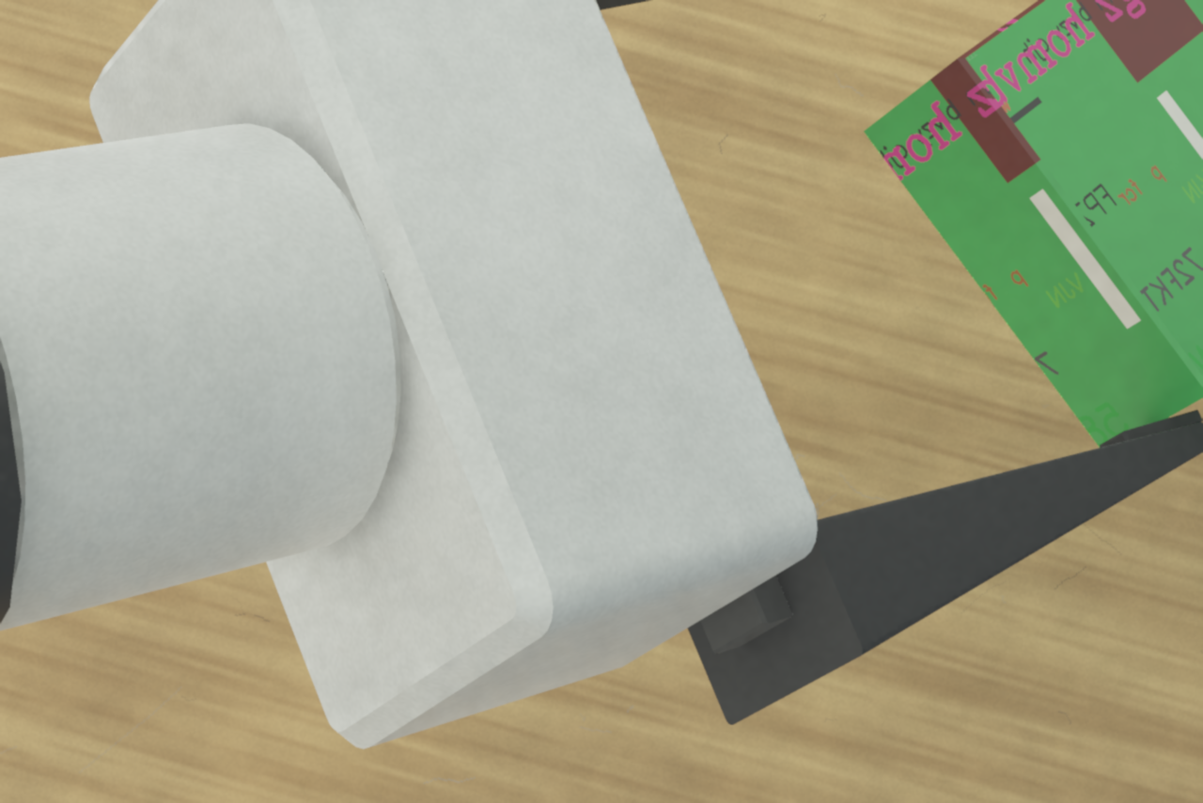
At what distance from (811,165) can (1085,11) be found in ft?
0.496

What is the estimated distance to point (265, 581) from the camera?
617 millimetres

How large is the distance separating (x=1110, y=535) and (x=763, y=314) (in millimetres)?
91

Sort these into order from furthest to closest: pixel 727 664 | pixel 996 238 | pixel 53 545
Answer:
1. pixel 996 238
2. pixel 727 664
3. pixel 53 545

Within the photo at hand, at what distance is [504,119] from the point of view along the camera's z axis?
384 mm

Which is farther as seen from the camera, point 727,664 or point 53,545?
point 727,664

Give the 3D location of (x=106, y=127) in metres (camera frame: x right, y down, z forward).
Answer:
(-0.073, -0.040, 0.414)

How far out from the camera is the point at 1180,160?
1.590 feet

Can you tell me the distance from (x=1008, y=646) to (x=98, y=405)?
32.1cm

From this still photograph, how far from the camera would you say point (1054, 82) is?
0.475 m

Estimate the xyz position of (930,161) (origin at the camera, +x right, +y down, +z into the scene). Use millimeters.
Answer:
(56, -41, 479)

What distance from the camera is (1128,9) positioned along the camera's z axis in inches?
19.43

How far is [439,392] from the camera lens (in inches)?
14.29

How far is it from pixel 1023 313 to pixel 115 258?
19.2 cm

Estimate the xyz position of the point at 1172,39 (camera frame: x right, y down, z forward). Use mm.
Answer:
(101, -64, 497)

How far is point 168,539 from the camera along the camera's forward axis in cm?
35.1

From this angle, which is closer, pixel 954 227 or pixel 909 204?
pixel 954 227

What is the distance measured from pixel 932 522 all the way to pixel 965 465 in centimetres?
20.5

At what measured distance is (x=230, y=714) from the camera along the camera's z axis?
0.613 meters

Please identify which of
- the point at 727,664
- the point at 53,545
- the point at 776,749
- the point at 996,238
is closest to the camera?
the point at 53,545

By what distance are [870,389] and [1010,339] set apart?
0.109 ft

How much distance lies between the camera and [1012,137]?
0.466 m

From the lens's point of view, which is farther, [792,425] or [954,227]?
[792,425]
